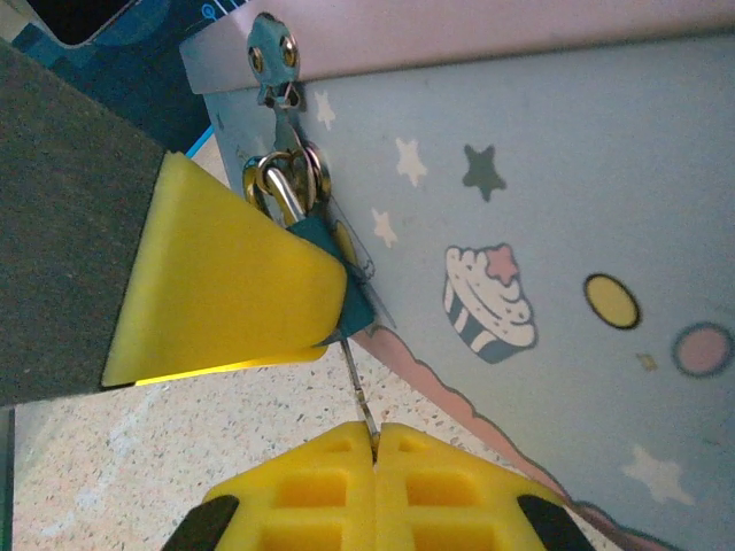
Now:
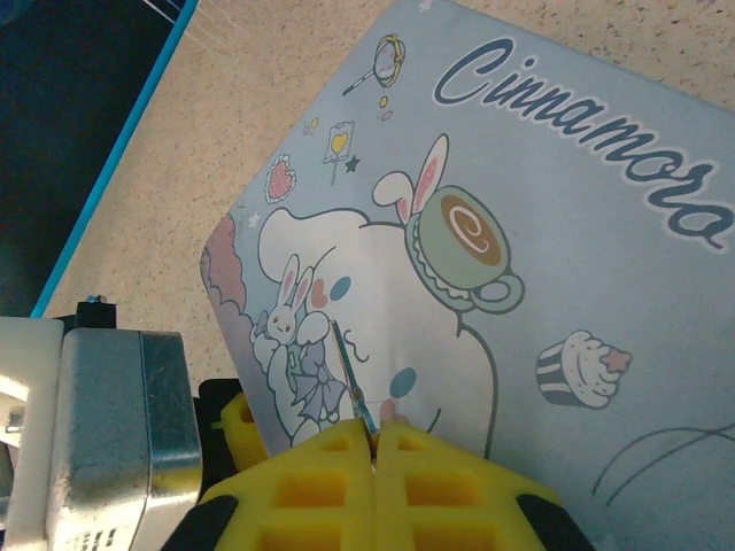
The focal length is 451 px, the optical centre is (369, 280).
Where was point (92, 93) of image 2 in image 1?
[177, 111]
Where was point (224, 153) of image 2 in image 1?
hidden
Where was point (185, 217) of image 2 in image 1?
hidden
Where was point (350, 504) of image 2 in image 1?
on the gripper
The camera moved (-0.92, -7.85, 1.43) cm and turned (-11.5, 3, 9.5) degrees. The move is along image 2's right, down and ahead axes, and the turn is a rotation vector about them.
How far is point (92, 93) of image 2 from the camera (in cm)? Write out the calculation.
Same point in image 1: (177, 111)
Lens distortion: small
Corrected for the turn = (177, 111) rotated by (11.5, -3, -9.5) degrees = (91, 34)
Disparity in y = 34 - 93 = -59 px
Pixels from centre = 34 - 280 = -246 px
Depth = (focal length * move down - pixels from centre * move ahead) / disparity = (451 * (-7.85) - (-246) * 1.43) / (-59) = (-3540.35 - (-351.78)) / (-59) = -3188.57 / (-59) = 54.0 cm
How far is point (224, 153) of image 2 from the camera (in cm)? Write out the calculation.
Same point in image 1: hidden, so can't triangulate
Depth: about 35.9 cm
